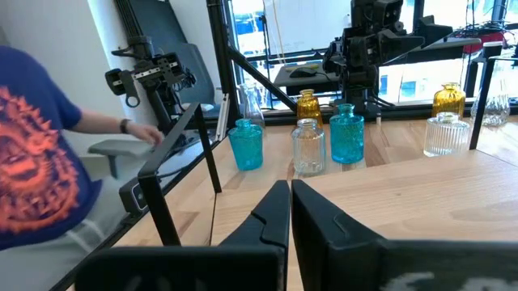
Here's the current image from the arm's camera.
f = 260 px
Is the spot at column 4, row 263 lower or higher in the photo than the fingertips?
lower

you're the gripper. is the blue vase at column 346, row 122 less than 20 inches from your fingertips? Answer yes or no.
yes

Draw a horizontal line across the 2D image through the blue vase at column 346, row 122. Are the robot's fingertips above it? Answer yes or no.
no

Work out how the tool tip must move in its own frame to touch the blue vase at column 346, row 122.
right: 5.5 inches / down: 3.0 inches / forward: 14.9 inches

